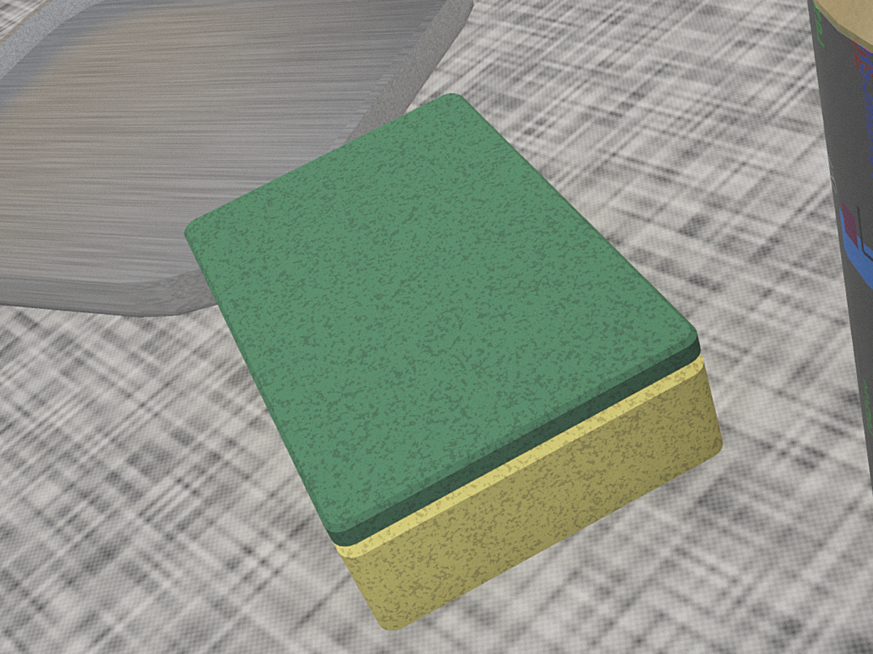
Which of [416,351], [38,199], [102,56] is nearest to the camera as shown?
[416,351]

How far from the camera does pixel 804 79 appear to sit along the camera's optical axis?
32.7cm

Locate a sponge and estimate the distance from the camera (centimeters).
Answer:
[451,354], 24.1 centimeters

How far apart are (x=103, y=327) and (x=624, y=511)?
0.16 metres

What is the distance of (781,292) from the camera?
0.898 feet

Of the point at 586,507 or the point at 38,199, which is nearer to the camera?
the point at 586,507

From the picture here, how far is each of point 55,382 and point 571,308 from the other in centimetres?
15.0

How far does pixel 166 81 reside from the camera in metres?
0.43

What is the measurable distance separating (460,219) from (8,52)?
0.27 m

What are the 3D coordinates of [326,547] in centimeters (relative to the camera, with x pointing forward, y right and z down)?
(26.0, -2.2, 4.4)

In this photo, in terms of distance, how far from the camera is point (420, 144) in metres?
0.30

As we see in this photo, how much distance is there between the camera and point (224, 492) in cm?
28.0

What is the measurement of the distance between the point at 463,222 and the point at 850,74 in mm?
127

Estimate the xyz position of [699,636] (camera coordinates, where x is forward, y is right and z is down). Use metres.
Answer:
(0.219, 0.044, 0.052)

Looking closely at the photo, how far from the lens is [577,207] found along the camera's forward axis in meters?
0.32

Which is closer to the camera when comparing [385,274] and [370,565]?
[370,565]

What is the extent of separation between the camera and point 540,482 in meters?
0.23

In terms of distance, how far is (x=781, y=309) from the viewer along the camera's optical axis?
0.27m
